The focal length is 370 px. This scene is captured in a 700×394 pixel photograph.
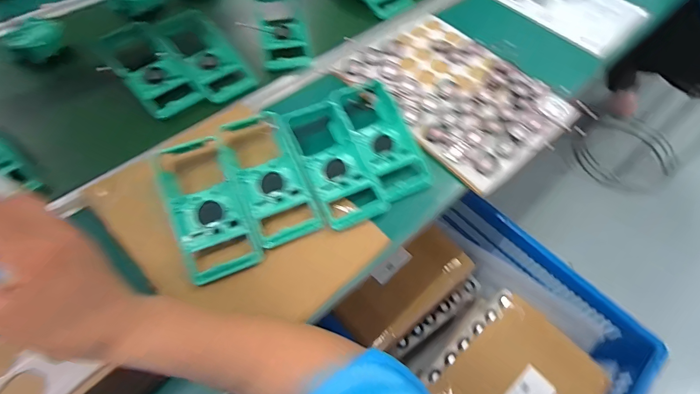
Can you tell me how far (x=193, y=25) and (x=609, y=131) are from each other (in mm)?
1527

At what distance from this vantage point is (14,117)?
0.55 m

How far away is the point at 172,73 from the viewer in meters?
0.62

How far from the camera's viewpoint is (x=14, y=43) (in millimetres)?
647

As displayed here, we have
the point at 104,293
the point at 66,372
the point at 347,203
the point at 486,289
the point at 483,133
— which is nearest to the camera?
the point at 104,293

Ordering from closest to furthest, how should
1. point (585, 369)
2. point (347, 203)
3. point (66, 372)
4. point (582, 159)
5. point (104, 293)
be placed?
1. point (104, 293)
2. point (66, 372)
3. point (347, 203)
4. point (585, 369)
5. point (582, 159)

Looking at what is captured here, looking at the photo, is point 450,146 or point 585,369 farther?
point 585,369

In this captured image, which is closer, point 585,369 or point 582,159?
point 585,369

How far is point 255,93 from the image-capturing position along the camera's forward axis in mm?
617

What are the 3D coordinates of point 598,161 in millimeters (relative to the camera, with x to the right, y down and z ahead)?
(1014, -144, 1471)

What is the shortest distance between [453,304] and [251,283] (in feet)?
2.14

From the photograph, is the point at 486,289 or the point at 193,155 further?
the point at 486,289

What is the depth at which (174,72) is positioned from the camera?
0.62m

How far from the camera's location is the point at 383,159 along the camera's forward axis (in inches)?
20.11

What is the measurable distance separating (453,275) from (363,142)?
1.602 ft

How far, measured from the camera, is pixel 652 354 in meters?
0.72

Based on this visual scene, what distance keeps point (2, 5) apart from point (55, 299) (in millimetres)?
914

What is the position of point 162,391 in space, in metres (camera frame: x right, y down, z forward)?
(-0.190, 0.198, 0.377)

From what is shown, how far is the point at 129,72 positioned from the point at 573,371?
3.199 ft

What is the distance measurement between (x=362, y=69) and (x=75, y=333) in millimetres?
527

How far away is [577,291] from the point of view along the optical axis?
0.83m

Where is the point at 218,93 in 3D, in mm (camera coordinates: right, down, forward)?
(-209, -166, 594)

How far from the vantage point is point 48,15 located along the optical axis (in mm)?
750
